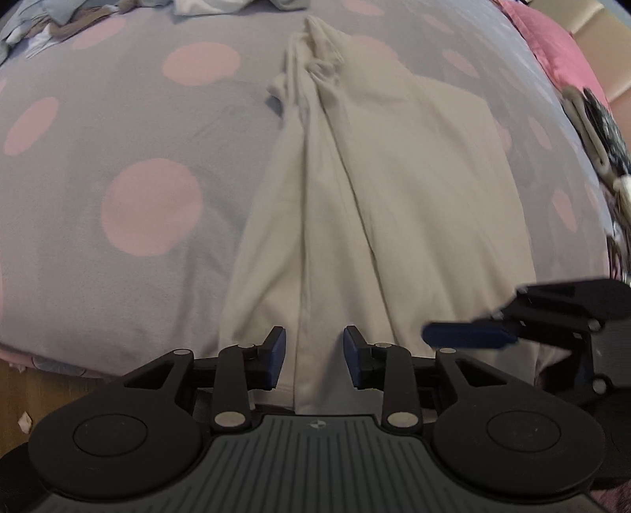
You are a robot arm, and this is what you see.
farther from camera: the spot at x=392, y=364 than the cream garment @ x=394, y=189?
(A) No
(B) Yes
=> A
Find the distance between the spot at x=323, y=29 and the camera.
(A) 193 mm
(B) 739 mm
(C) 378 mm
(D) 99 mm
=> A
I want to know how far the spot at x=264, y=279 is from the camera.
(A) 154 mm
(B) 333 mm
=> A
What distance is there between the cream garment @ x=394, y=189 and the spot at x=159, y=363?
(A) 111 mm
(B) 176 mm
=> B
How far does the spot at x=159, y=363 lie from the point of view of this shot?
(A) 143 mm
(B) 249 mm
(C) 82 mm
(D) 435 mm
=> C
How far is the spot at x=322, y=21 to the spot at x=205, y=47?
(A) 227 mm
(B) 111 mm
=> B
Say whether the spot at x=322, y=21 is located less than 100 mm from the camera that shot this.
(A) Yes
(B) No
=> B
